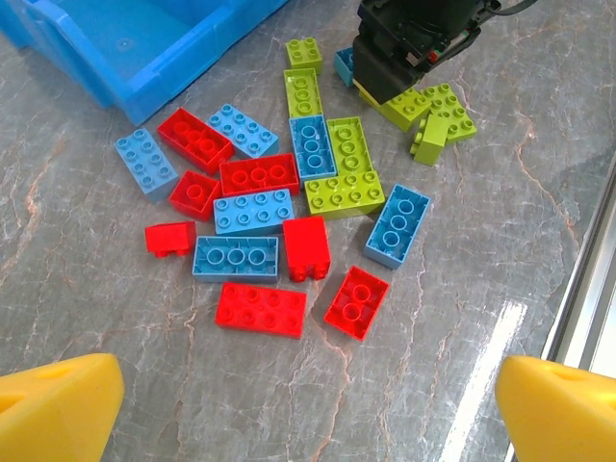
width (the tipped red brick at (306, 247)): 3.2 cm.
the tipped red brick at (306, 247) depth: 28.5 cm.
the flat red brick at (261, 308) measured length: 6.5 cm.
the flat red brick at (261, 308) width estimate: 3.3 cm.
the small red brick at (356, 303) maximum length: 4.8 cm.
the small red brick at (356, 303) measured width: 3.2 cm.
